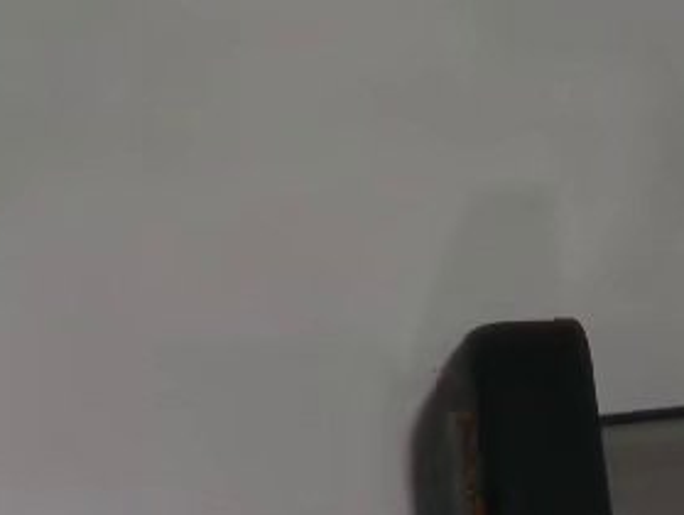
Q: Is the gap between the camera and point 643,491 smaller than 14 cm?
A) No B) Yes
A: A) No
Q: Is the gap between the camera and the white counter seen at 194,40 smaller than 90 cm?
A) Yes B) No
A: A) Yes
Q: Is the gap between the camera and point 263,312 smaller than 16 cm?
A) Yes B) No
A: B) No
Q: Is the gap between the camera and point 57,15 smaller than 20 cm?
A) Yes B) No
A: B) No
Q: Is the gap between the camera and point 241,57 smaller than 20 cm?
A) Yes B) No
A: B) No
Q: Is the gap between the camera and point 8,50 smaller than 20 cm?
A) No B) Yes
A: A) No
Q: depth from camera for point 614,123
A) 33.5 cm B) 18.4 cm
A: A) 33.5 cm
